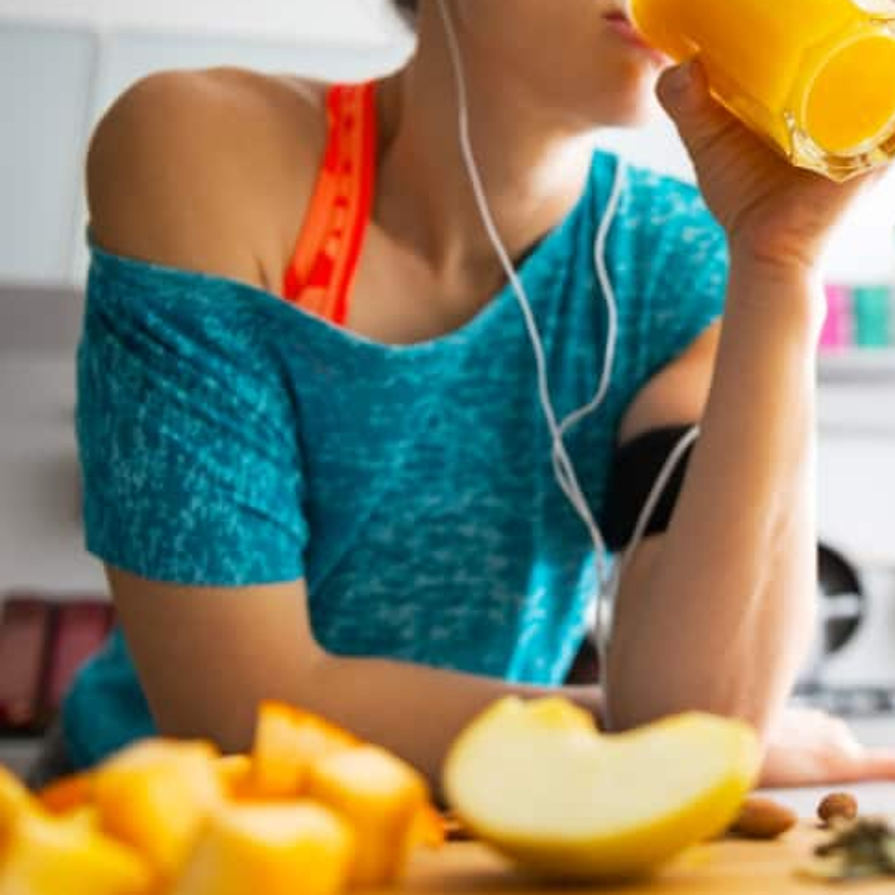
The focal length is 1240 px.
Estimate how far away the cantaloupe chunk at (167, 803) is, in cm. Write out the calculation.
Endpoints: (207, 745), (120, 841)
True span ≈ 2.8 cm
Span in pixels = √((207 − 120)² + (841 − 745)²) = 130 px
Depth = focal length × true span ÷ span in pixels = 1240 × 2.8 ÷ 130 = 26.7 cm
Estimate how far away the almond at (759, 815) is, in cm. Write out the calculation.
Endpoints: (731, 823), (797, 823)
True span ≈ 2.2 cm
Span in pixels = 797 − 731 = 66 px
Depth = focal length × true span ÷ span in pixels = 1240 × 2.2 ÷ 66 = 41.3 cm
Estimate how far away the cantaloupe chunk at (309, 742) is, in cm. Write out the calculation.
Endpoints: (254, 742), (357, 742)
True span ≈ 2.7 cm
Span in pixels = 357 − 254 = 103 px
Depth = focal length × true span ÷ span in pixels = 1240 × 2.7 ÷ 103 = 32.5 cm
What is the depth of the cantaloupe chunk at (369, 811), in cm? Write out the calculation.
Endpoints: (331, 751), (394, 882)
True span ≈ 3.5 cm
Span in pixels = √((394 − 331)² + (882 − 751)²) = 145 px
Depth = focal length × true span ÷ span in pixels = 1240 × 3.5 ÷ 145 = 29.9 cm
